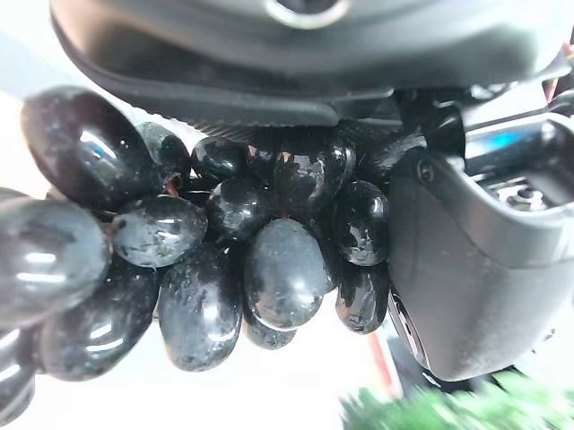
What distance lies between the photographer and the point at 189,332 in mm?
72

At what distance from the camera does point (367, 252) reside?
0.279 ft

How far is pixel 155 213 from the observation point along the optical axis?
2.68 inches

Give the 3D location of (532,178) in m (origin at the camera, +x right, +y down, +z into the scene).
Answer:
(0.050, -0.010, 0.060)

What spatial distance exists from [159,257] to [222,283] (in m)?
0.018

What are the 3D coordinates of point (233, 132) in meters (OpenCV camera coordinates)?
(-0.020, -0.026, 0.077)

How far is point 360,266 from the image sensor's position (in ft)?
0.303

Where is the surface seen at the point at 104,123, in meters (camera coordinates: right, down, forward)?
(-0.048, -0.024, 0.065)

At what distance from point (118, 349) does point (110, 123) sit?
0.056 meters

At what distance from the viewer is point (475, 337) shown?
0.068 m

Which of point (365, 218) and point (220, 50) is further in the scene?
point (365, 218)

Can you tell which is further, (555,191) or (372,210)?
(372,210)

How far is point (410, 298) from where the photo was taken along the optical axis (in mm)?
84

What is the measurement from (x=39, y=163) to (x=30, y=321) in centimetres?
3.6

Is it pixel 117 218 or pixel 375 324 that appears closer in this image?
pixel 117 218

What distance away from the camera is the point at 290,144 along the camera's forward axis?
0.260ft

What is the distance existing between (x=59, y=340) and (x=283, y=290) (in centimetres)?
5.2

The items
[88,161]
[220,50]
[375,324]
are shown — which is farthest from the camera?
[375,324]

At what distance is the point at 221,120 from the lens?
0.188ft

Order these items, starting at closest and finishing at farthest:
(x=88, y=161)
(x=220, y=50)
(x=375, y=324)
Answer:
(x=220, y=50) < (x=88, y=161) < (x=375, y=324)

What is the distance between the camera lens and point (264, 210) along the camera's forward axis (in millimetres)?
83

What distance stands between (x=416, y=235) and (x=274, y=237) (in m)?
0.038
